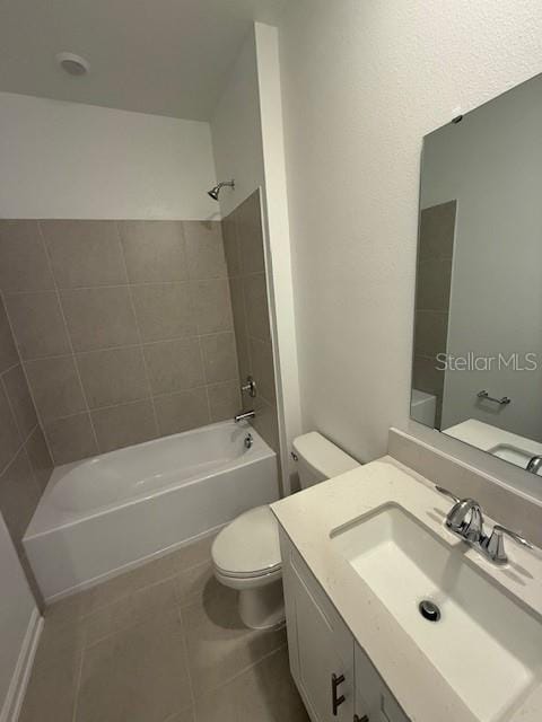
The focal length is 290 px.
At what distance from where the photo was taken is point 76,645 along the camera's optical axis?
128cm

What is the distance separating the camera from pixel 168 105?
170cm

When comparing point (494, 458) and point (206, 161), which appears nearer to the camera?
point (494, 458)

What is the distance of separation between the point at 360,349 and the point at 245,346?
1.09 metres

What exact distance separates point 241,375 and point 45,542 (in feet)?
4.81

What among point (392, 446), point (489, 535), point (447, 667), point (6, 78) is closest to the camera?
point (447, 667)

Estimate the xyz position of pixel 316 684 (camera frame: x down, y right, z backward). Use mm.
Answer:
(924, 131, -819)

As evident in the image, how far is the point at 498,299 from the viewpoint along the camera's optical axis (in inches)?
27.5

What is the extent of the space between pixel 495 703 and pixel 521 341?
681 millimetres

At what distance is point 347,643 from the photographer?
1.95 feet

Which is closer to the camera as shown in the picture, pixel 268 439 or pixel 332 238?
pixel 332 238

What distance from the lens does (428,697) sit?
44 cm

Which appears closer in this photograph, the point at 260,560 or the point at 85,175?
the point at 260,560

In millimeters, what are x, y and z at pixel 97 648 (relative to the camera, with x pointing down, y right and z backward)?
(1268, -765, -1266)

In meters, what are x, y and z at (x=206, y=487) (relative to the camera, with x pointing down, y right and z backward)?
(0.76, -0.39, -1.72)

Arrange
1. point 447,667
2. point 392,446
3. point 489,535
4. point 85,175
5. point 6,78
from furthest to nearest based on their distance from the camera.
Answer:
point 85,175 → point 6,78 → point 392,446 → point 489,535 → point 447,667

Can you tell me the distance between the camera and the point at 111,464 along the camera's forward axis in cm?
205

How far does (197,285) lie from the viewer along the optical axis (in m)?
2.09

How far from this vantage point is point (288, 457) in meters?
1.71

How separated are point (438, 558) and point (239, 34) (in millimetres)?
2065

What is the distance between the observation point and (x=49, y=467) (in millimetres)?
1865

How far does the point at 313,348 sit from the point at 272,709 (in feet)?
4.54

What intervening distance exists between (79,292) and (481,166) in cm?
207
